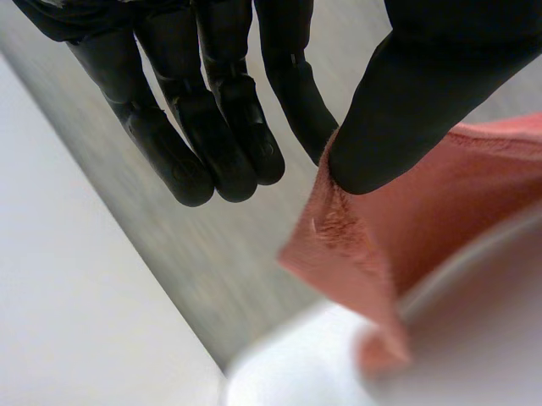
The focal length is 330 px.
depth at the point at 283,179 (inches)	22.1
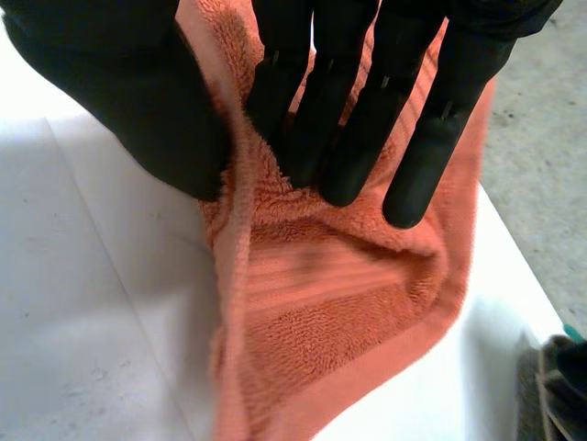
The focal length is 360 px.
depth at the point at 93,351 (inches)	4.0
